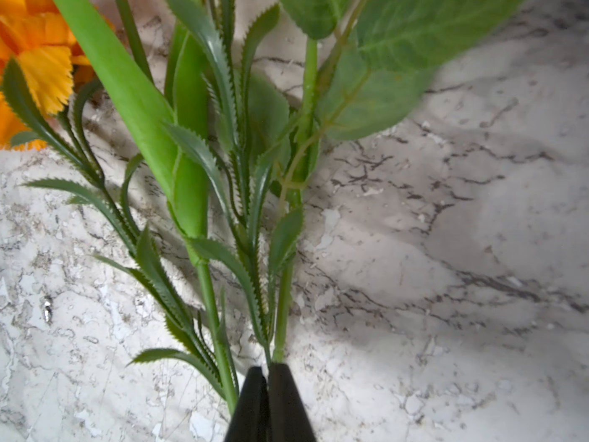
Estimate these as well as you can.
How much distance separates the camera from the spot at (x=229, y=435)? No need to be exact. 6 cm
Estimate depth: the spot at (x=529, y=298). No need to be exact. 12 cm
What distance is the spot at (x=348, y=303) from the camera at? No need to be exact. 13 cm
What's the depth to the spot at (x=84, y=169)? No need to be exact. 11 cm
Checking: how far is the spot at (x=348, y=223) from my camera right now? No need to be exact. 13 cm
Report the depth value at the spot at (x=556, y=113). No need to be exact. 12 cm
